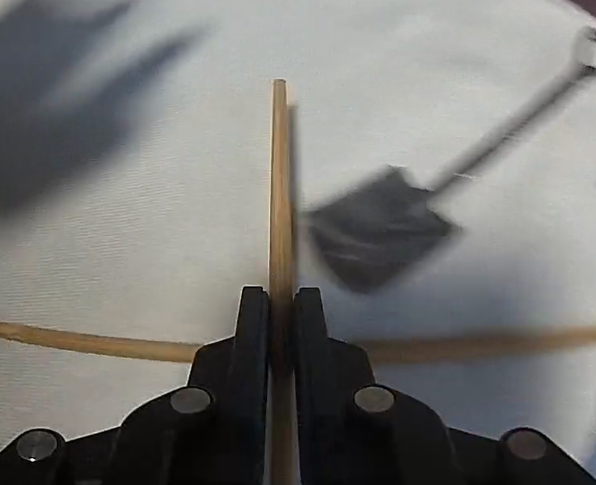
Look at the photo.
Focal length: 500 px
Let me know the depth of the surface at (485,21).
7.5 inches
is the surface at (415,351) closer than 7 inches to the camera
yes
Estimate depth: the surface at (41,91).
7.8 inches
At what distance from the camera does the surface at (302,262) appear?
6.1 inches
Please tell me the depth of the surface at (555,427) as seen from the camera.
5.0 inches
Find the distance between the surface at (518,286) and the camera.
5.7 inches
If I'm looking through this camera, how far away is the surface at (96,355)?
5.9 inches
